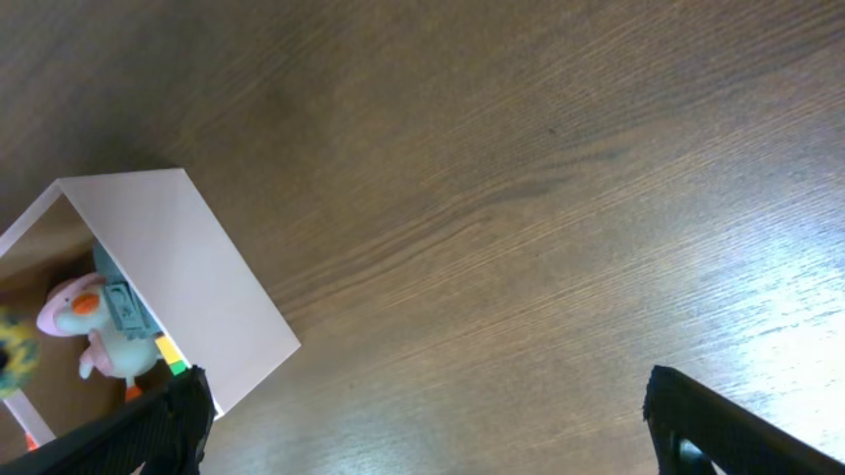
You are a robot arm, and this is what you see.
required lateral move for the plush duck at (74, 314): left
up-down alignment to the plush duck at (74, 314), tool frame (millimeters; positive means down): 146
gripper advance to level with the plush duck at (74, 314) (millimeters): 236
